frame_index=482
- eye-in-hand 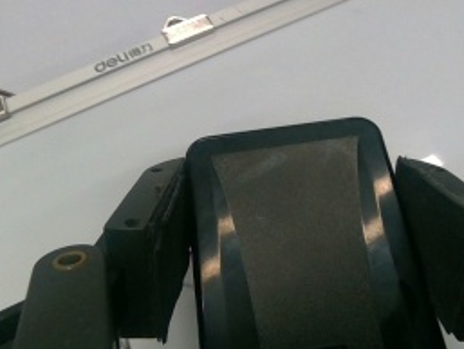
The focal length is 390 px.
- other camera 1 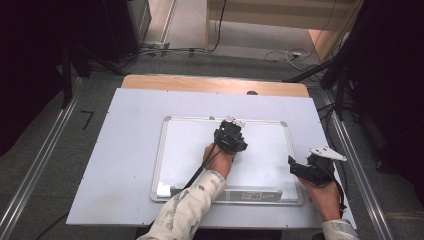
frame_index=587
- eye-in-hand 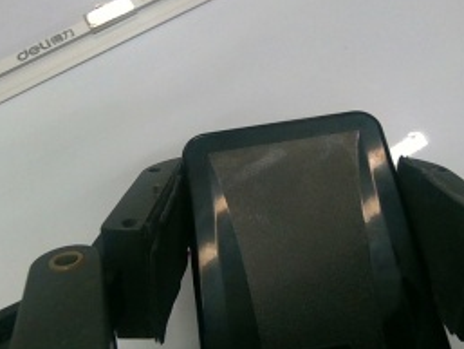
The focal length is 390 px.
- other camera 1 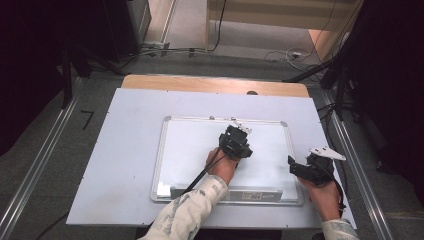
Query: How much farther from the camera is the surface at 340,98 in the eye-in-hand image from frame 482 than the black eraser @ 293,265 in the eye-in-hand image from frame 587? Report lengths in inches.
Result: 2.5 inches.
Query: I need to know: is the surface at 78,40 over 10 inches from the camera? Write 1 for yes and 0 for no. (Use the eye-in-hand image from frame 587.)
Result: 0
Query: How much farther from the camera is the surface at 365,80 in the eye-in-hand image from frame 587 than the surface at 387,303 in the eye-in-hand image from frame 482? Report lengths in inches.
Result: 2.7 inches.
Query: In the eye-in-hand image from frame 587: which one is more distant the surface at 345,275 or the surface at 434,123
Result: The surface at 434,123.
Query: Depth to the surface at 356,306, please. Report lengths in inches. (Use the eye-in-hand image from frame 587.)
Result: 2.9 inches.
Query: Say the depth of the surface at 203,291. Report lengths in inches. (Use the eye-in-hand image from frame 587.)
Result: 3.1 inches.
